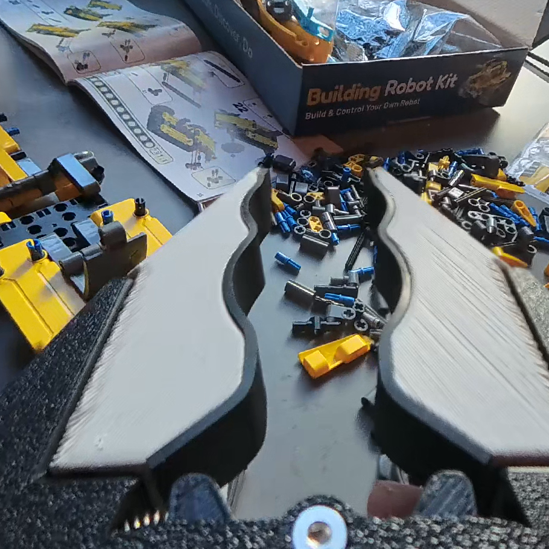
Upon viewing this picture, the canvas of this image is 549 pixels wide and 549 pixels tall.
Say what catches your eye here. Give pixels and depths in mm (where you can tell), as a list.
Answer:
- part-built model (28,215)
- box (372,84): 344 mm
- booklet (146,72): 384 mm

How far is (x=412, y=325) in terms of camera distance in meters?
0.08

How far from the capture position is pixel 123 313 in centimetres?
8.9

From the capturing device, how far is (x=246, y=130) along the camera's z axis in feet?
1.19

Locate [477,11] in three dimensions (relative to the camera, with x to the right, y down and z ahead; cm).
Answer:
(20.4, -26.5, 44.0)

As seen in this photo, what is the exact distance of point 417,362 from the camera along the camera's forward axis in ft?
0.25

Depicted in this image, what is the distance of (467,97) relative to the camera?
0.40 meters

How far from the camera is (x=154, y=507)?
69 millimetres

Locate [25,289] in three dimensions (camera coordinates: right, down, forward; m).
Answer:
(-0.098, 0.004, 0.210)

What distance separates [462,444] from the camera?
6.5cm

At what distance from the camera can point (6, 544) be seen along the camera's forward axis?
6.1cm
